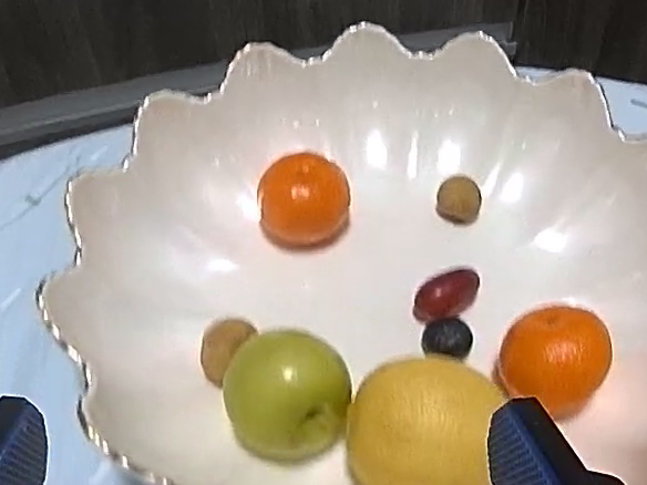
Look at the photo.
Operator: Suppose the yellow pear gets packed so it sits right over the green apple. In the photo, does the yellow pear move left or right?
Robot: left
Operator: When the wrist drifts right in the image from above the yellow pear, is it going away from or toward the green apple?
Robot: away from
